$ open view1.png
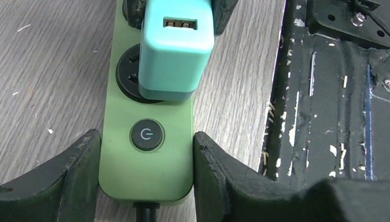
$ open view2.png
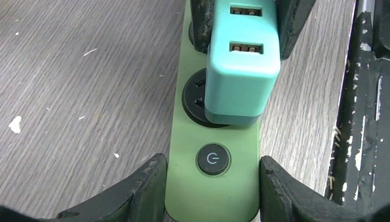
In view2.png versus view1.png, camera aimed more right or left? left
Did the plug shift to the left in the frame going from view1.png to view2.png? no
